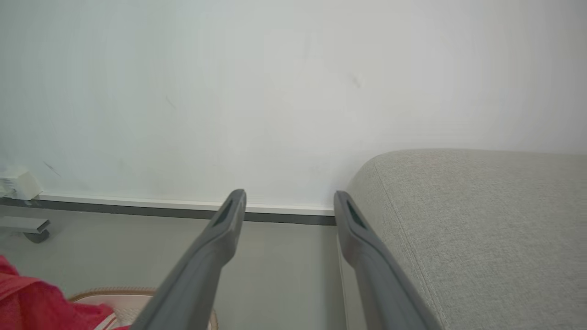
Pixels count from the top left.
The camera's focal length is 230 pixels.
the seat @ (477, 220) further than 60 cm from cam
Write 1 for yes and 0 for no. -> 0
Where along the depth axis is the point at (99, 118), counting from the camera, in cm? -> 56.8 cm
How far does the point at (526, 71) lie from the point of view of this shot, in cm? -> 43.3 cm
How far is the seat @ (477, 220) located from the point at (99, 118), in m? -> 0.810 m
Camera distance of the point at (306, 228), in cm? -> 70.9 cm
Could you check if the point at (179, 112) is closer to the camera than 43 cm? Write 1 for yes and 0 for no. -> 0
